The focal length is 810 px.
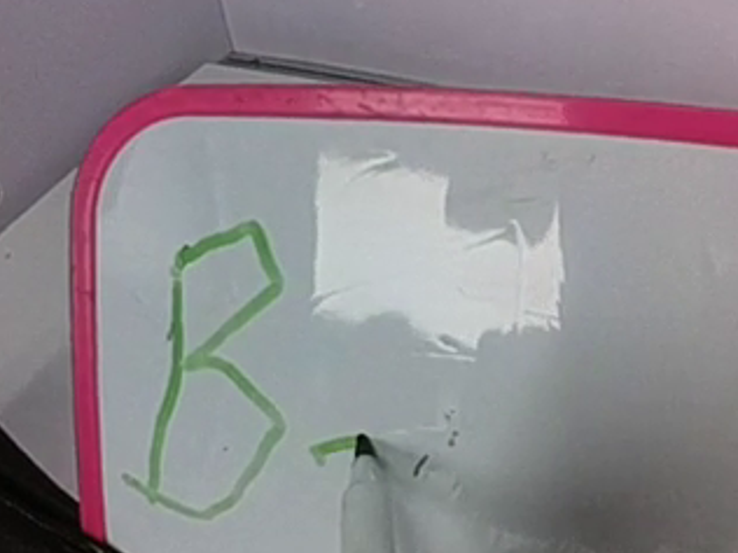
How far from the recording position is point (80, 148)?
2.206ft

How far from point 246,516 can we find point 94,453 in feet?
0.124

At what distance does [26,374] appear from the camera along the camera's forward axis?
1.527 ft

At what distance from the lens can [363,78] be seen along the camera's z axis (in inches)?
28.56

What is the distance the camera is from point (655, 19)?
0.522 m

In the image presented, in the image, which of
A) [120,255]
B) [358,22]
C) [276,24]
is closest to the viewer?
[120,255]

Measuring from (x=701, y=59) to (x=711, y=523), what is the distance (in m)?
0.471

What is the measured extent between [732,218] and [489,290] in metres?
0.044

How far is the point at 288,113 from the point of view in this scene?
0.146 m

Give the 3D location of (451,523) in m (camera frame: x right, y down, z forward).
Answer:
(0.016, 0.046, 0.146)

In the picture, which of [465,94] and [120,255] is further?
[120,255]

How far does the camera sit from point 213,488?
160 mm

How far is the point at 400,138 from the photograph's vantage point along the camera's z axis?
14.1 centimetres

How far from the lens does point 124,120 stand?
0.506ft

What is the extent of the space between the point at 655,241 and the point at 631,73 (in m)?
0.478

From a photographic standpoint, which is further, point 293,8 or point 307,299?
point 293,8

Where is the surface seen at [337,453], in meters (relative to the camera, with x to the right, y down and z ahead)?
(-0.006, 0.034, 0.151)

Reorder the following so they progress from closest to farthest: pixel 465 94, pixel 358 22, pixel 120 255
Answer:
pixel 465 94
pixel 120 255
pixel 358 22

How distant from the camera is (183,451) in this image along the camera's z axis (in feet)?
0.527

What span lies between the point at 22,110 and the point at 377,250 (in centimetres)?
55.7

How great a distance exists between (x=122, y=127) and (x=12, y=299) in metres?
0.419

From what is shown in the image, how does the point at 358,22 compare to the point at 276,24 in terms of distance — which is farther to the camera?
the point at 276,24

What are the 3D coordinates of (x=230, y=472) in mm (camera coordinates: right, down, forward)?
(-28, 40, 158)
